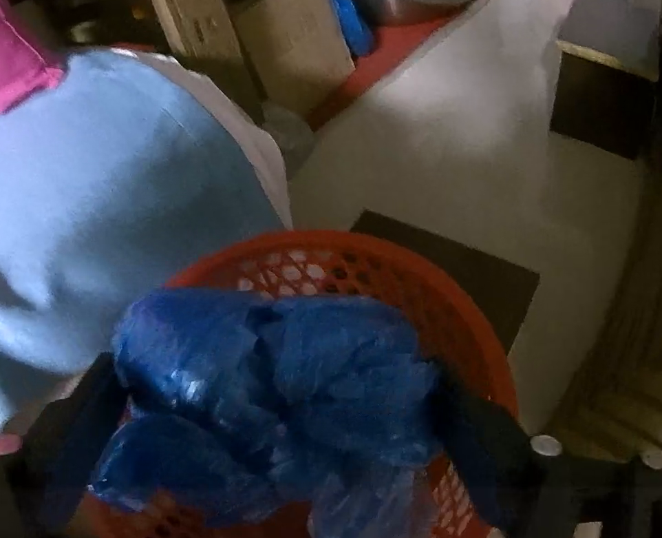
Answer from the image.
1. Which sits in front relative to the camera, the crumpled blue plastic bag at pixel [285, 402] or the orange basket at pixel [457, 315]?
the crumpled blue plastic bag
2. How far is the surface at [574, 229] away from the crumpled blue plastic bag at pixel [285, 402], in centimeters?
Around 69.2 centimeters.
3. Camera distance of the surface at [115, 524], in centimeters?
The camera is 18.0 centimeters from the surface at [115, 524].
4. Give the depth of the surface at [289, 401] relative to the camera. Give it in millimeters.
The camera is 94 millimeters from the surface at [289, 401].
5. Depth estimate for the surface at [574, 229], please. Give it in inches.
About 24.9 inches.
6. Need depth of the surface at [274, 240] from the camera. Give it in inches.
Estimated at 10.5 inches.
